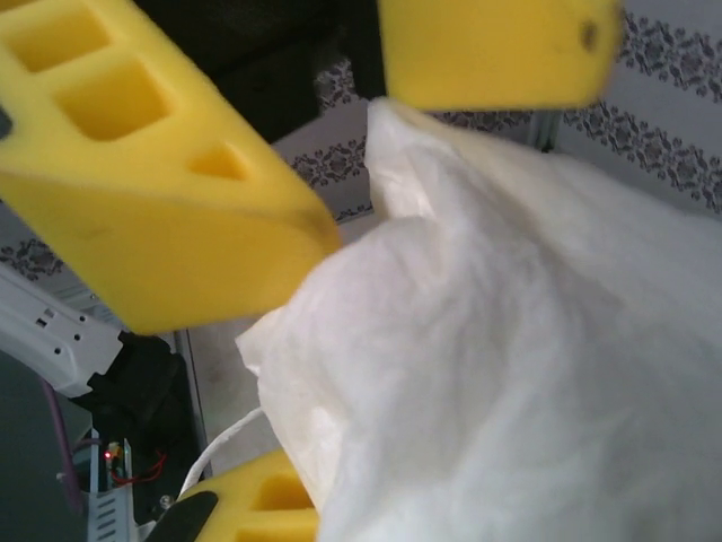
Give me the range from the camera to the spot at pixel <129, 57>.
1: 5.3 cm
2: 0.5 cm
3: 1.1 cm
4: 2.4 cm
1: 5.3 cm

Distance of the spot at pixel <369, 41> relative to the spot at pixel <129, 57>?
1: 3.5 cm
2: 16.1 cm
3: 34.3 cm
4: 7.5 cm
4: 7.5 cm

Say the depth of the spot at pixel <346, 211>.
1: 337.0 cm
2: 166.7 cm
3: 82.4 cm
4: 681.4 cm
3: 82.4 cm

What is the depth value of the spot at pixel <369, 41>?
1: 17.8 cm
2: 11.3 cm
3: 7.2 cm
2: 11.3 cm

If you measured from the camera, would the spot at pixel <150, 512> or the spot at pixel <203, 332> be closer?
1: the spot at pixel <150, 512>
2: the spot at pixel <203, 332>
1: the spot at pixel <150, 512>

